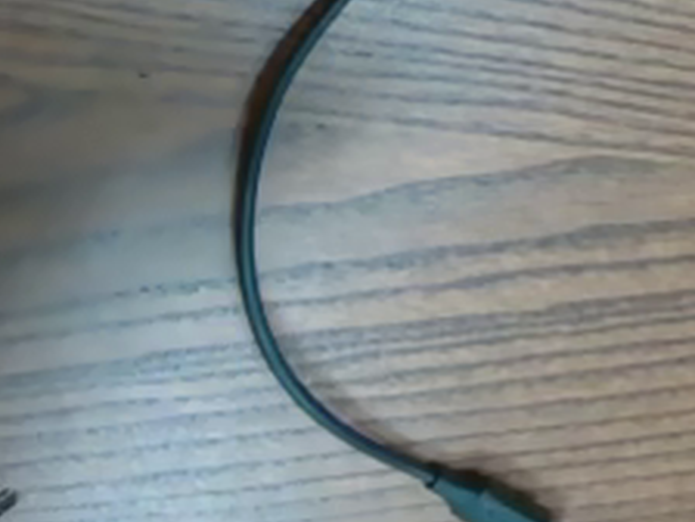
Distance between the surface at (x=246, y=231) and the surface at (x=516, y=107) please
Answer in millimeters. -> 70 millimeters
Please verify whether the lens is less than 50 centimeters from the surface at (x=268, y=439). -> Yes.
